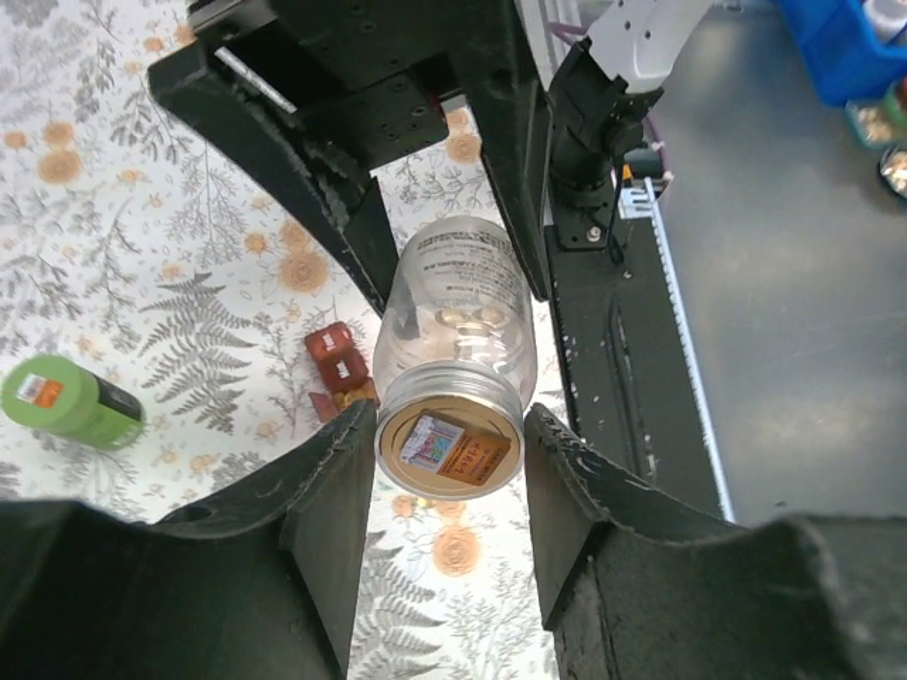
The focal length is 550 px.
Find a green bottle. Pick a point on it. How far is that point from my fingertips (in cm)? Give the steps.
Where the fingertips would meet: pixel (448, 416), depth: about 14.9 cm
Green bottle: pixel (54, 397), depth: about 36.5 cm
Ahead = object depth - fingertip depth = 36.5 - 14.9 = 21.6 cm
Right of the fingertips: about -26.6 cm
Down from the fingertips: about 1.6 cm
Distance = sqrt(ahead^2 + right^2 + down^2) = sqrt(21.6^2 + (-26.6)^2 + 1.6^2) = 34.3 cm
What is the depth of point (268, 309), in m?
0.512
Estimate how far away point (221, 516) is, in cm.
7.3
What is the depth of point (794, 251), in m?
0.594
